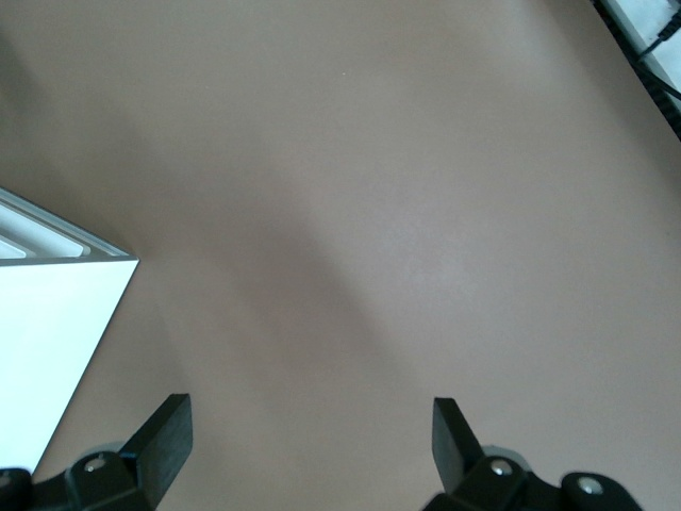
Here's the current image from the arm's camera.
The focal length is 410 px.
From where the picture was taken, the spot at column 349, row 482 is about 49.3 centimeters away.
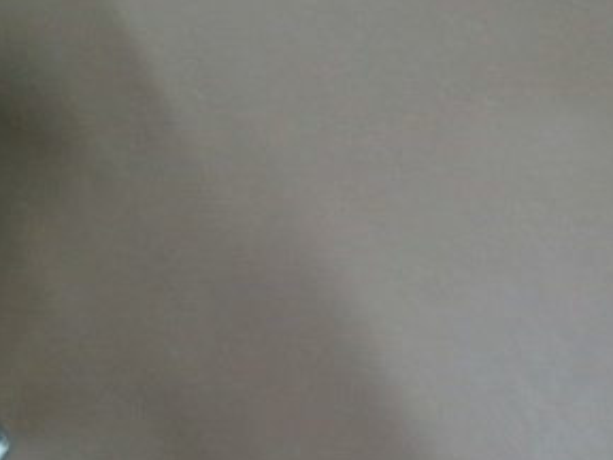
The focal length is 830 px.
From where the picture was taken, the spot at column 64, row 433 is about 47.8 centimeters away.
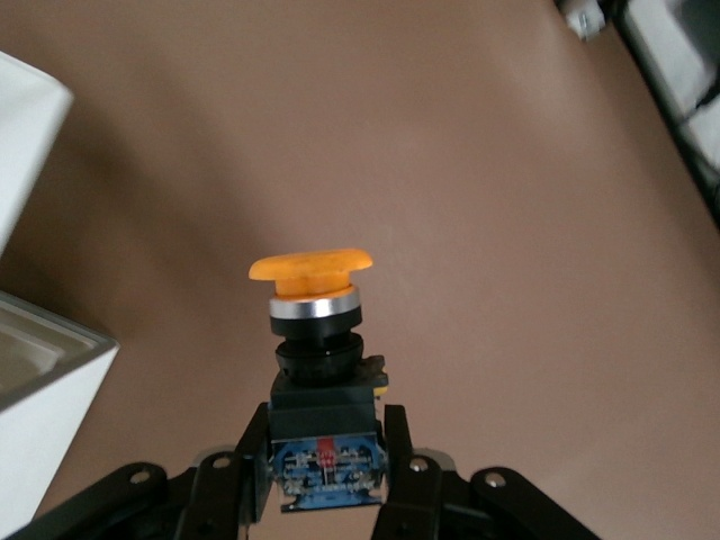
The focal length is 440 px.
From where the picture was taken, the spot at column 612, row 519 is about 50.2 centimeters away.
